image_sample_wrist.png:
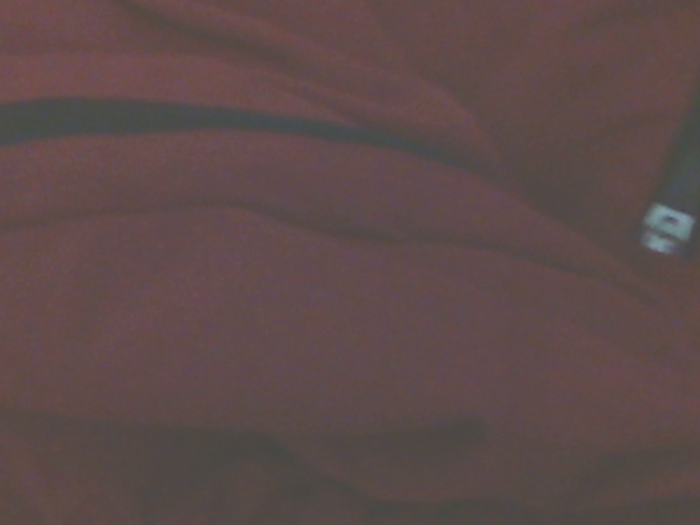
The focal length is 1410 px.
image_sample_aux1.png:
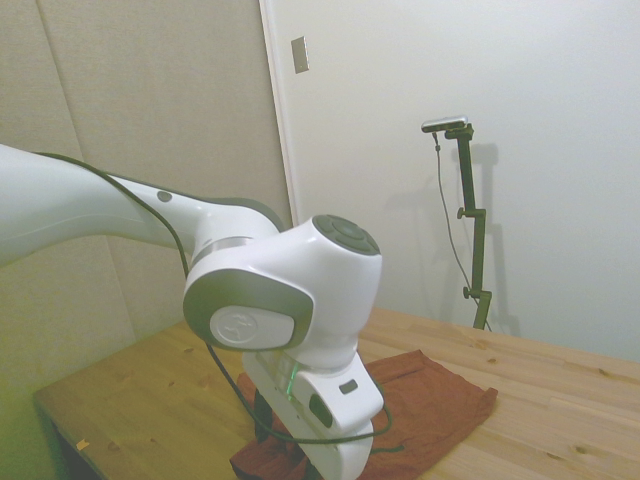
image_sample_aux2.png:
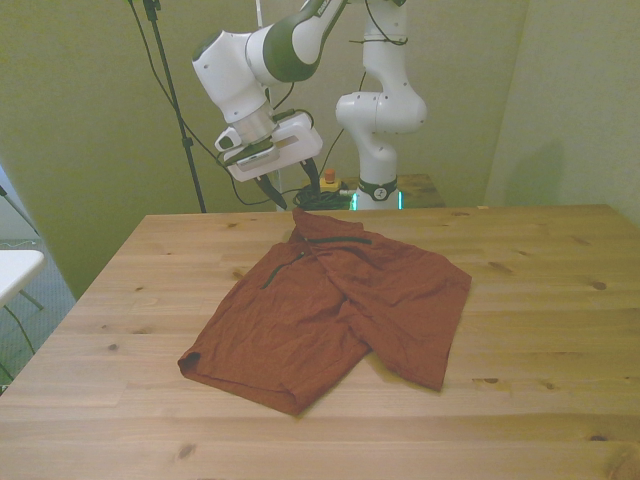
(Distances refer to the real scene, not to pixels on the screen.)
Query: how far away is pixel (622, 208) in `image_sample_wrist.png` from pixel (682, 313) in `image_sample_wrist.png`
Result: 2.0 centimeters.
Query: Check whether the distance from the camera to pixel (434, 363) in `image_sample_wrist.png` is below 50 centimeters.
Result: Yes.
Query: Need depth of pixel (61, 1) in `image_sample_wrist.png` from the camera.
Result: 24.6 centimeters.
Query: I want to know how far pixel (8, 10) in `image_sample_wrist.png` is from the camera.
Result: 24.8 centimeters.
